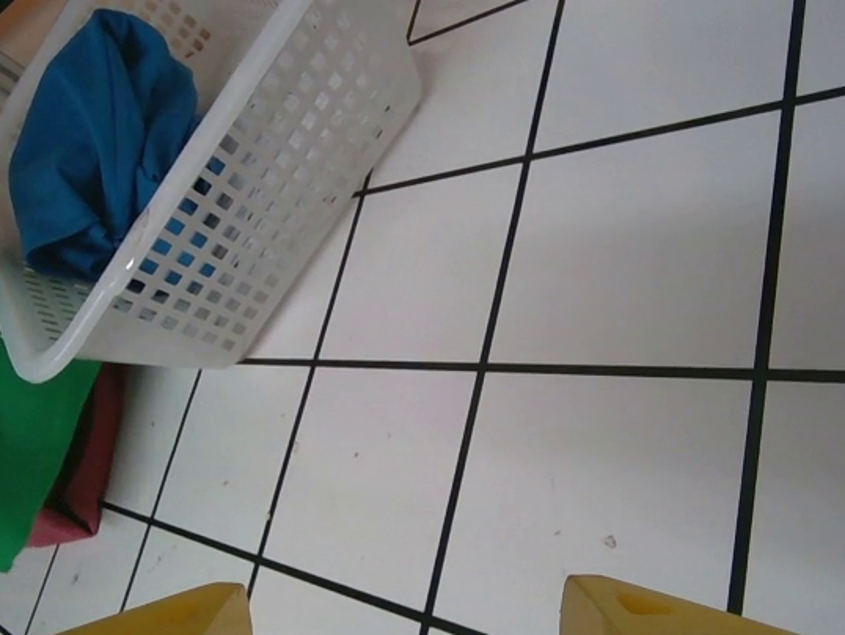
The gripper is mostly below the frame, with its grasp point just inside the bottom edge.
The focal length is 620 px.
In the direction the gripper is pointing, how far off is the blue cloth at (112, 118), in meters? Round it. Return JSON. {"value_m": 0.34}
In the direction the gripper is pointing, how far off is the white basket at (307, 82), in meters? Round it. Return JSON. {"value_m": 0.23}
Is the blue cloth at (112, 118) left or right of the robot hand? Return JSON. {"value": "left"}
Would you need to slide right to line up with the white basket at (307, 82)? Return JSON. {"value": false}
